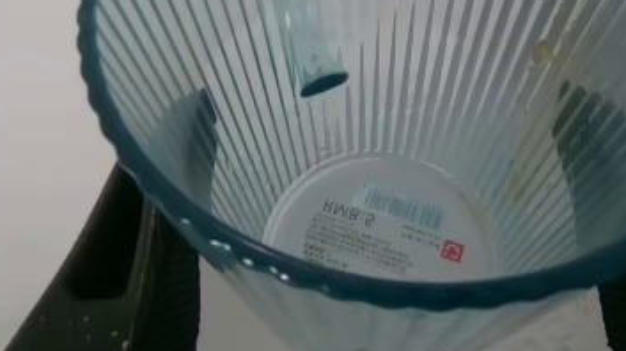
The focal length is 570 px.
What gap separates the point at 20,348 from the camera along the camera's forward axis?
0.073m

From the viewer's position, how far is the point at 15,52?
1.233ft

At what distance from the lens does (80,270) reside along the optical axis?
0.082 m

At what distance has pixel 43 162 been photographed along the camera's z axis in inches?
18.33

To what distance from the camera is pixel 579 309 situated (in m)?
0.299

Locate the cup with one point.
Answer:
(422, 50)
